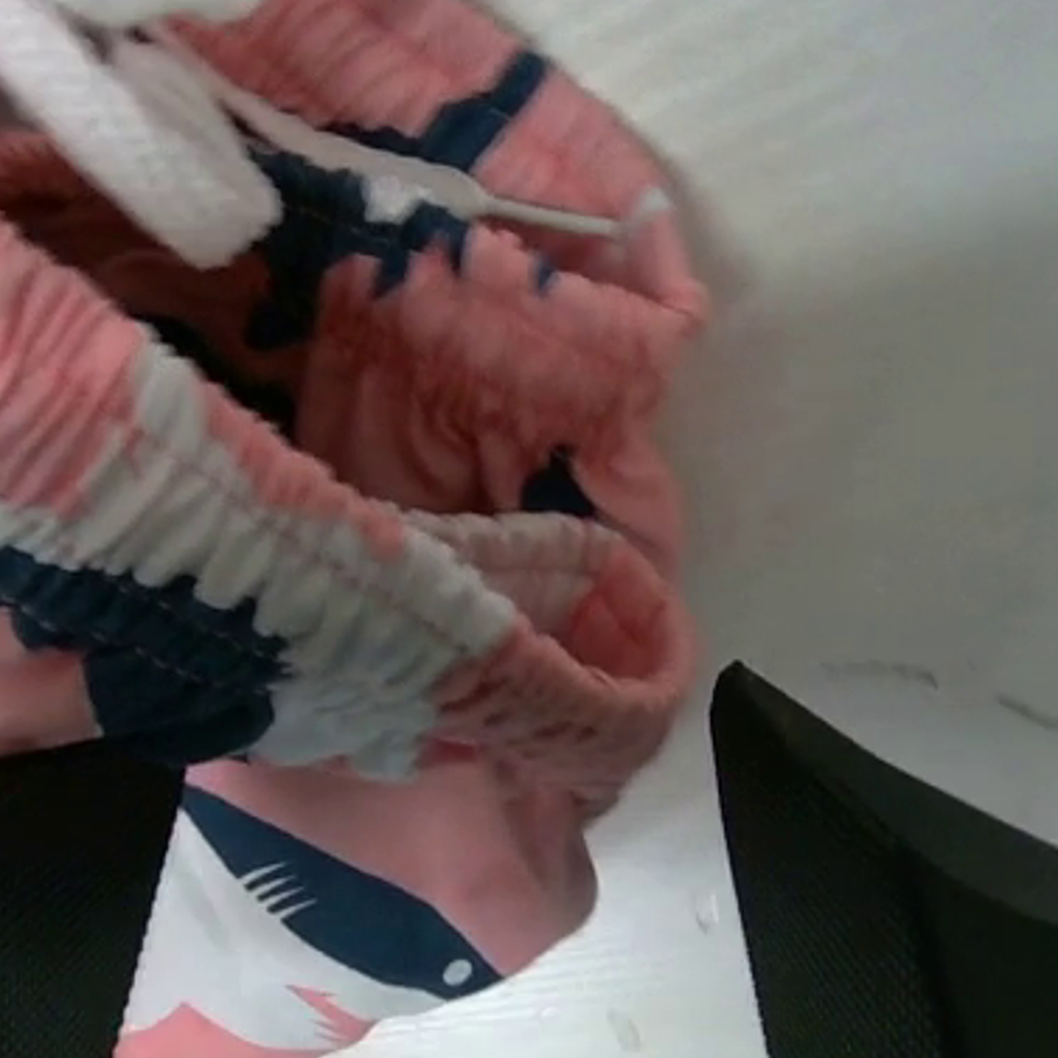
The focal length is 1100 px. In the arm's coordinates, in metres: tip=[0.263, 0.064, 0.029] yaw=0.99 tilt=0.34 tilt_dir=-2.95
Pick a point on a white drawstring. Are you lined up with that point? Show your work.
White drawstring: pixel (77, 18)
Going straight down, the gripper lands at: (448, 686)
Offset right in the image ≈ -0.031 m
Offset up in the image ≈ 0.082 m
Image right, in the arm's axes = (cos(yaw), sin(yaw)) = (cos(0.99), sin(0.99)) = (0.549, 0.836)
Image up, in the arm's axes = (-sin(yaw), cos(yaw)) = (-0.836, 0.549)
Move = offset right × image right + offset up × image up = -0.031 × (0.549, 0.836) + 0.082 × (-0.836, 0.549) = (-0.086, 0.019) m
New position = tip + move = (0.263, 0.064) + (-0.086, 0.019) = (0.177, 0.083) m
Distance to move = √((-0.086)² + 0.019²) = 0.088 m
Lined up (within 0.02 m)? 0.088 ≥ 0.02, so no
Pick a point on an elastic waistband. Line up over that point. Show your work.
Elastic waistband: pixel (161, 506)
Going straight down, the gripper lands at: (448, 686)
Offset right in the image ≈ -0.010 m
Offset up in the image ≈ 0.053 m
Image right, in the arm's axes = (cos(yaw), sin(yaw)) = (cos(0.99), sin(0.99)) = (0.549, 0.836)
Image up, in the arm's axes = (-sin(yaw), cos(yaw)) = (-0.836, 0.549)
Move = offset right × image right + offset up × image up = -0.010 × (0.549, 0.836) + 0.053 × (-0.836, 0.549) = (-0.050, 0.021) m
New position = tip + move = (0.263, 0.064) + (-0.050, 0.021) = (0.213, 0.085) m
Distance to move = √((-0.050)² + 0.021²) = 0.054 m
Already lined up (within 0.02 m)? 0.054 ≥ 0.02, so no
